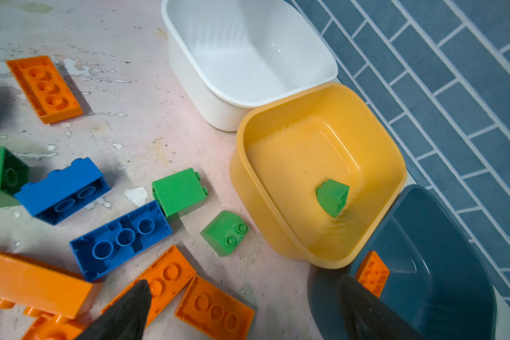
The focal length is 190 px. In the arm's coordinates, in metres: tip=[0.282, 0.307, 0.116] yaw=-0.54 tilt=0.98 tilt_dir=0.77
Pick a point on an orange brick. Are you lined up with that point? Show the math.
Orange brick: pixel (208, 309)
Where the gripper would land if it went straight down: (202, 283)
Offset right in the picture ~ 0.008 m
Offset up in the picture ~ -0.019 m
Picture right, in the arm's axes = (cos(yaw), sin(yaw)) = (cos(-0.54), sin(-0.54)) = (0.858, -0.514)
Picture up, in the arm's axes = (-sin(yaw), cos(yaw)) = (0.514, 0.858)
Move = offset right * picture right + offset up * picture up = 0.008 * (0.858, -0.514) + (-0.019) * (0.514, 0.858) = (-0.003, -0.020) m
New position = tip + move = (0.282, 0.307) + (-0.003, -0.020) = (0.279, 0.287) m
Length of the move = sqrt((-0.003)**2 + (-0.020)**2) = 0.02022 m
Lined up (within 0.02 m)? 0.02022 >= 0.02, so no
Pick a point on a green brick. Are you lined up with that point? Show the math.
Green brick: pixel (223, 234)
Where the gripper would land if it went straight down: (202, 283)
Offset right in the picture ~ 0.012 m
Offset up in the picture ~ 0.038 m
Picture right, in the arm's axes = (cos(yaw), sin(yaw)) = (cos(-0.54), sin(-0.54)) = (0.858, -0.514)
Picture up, in the arm's axes = (-sin(yaw), cos(yaw)) = (0.514, 0.858)
Move = offset right * picture right + offset up * picture up = 0.012 * (0.858, -0.514) + 0.038 * (0.514, 0.858) = (0.030, 0.026) m
New position = tip + move = (0.282, 0.307) + (0.030, 0.026) = (0.312, 0.333) m
Length of the move = sqrt(0.030**2 + 0.026**2) = 0.040 m
Lined up (within 0.02 m)? 0.040 >= 0.02, so no
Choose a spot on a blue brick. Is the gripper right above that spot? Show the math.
Blue brick: pixel (51, 199)
Where the gripper would land if it went straight down: (202, 283)
Offset right in the picture ~ -0.117 m
Offset up in the picture ~ 0.052 m
Picture right, in the arm's axes = (cos(yaw), sin(yaw)) = (cos(-0.54), sin(-0.54)) = (0.858, -0.514)
Picture up, in the arm's axes = (-sin(yaw), cos(yaw)) = (0.514, 0.858)
Move = offset right * picture right + offset up * picture up = -0.117 * (0.858, -0.514) + 0.052 * (0.514, 0.858) = (-0.074, 0.105) m
New position = tip + move = (0.282, 0.307) + (-0.074, 0.105) = (0.208, 0.412) m
Length of the move = sqrt((-0.074)**2 + 0.105**2) = 0.128 m
Lined up (within 0.02 m)? 0.128 >= 0.02, so no
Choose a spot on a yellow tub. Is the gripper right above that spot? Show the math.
Yellow tub: pixel (314, 137)
Where the gripper would land if it went straight down: (202, 283)
Offset right in the picture ~ 0.168 m
Offset up in the picture ~ 0.200 m
Picture right, in the arm's axes = (cos(yaw), sin(yaw)) = (cos(-0.54), sin(-0.54)) = (0.858, -0.514)
Picture up, in the arm's axes = (-sin(yaw), cos(yaw)) = (0.514, 0.858)
Move = offset right * picture right + offset up * picture up = 0.168 * (0.858, -0.514) + 0.200 * (0.514, 0.858) = (0.247, 0.085) m
New position = tip + move = (0.282, 0.307) + (0.247, 0.085) = (0.529, 0.392) m
Length of the move = sqrt(0.247**2 + 0.085**2) = 0.261 m
Lined up (within 0.02 m)? 0.261 >= 0.02, so no
